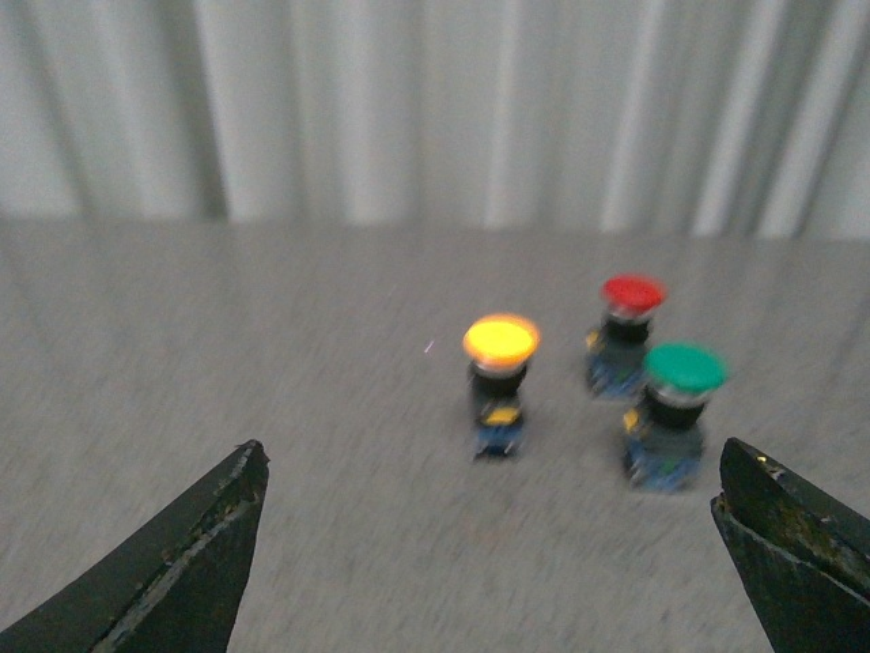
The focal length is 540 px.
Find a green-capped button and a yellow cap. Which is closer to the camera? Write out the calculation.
Green-capped button: pixel (689, 367), depth ~ 26.5 cm
Yellow cap: pixel (499, 340), depth ~ 29.2 cm
Comparison: 26.5 < 29.2
Closer to the camera: green-capped button
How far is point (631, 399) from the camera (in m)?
0.369
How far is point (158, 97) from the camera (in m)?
0.618
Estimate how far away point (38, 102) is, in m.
0.630
